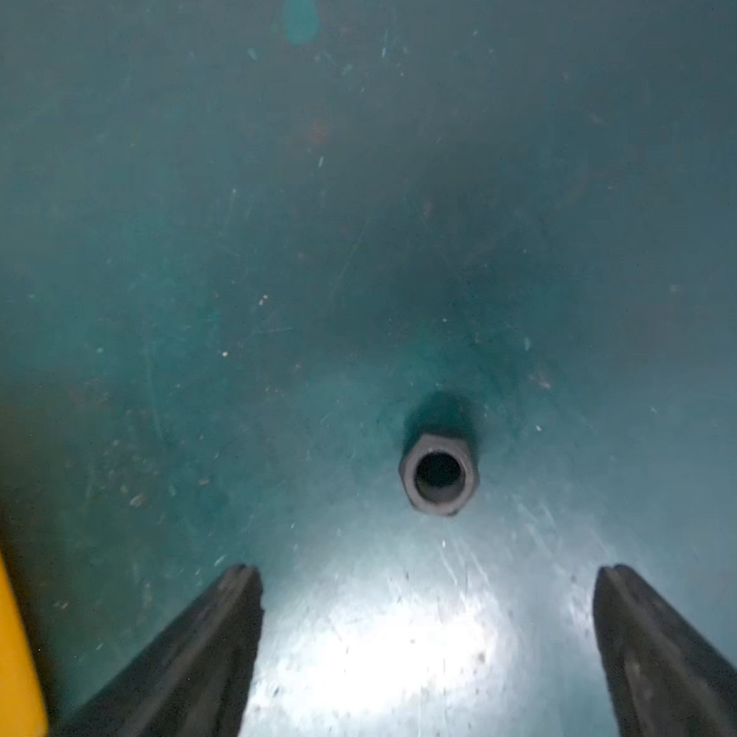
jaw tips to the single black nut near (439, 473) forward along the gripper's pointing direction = 0.05 m
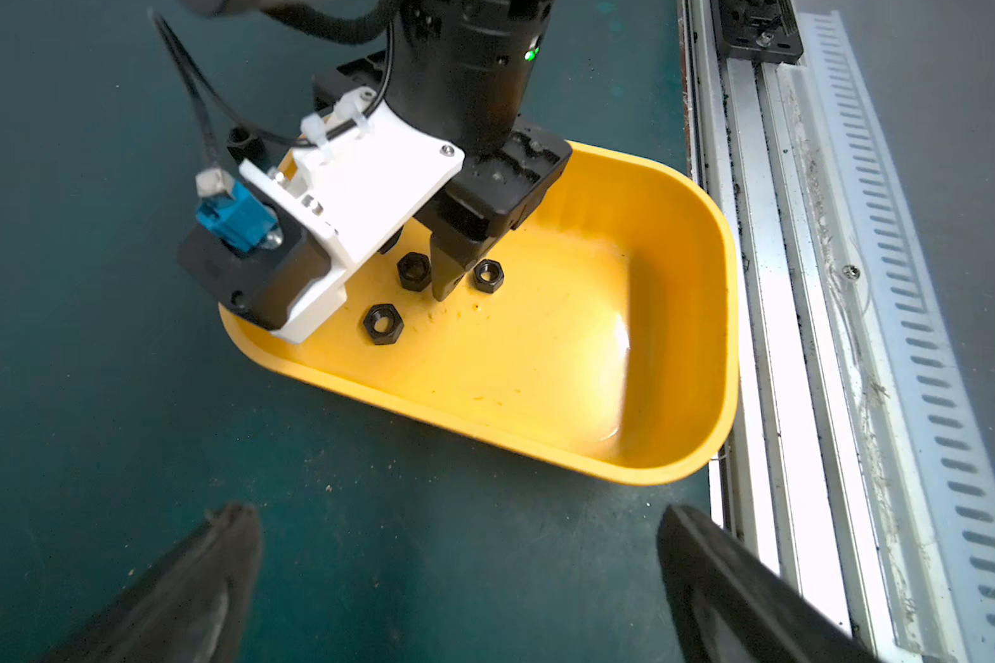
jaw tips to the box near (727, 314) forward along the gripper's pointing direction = 0.11 m
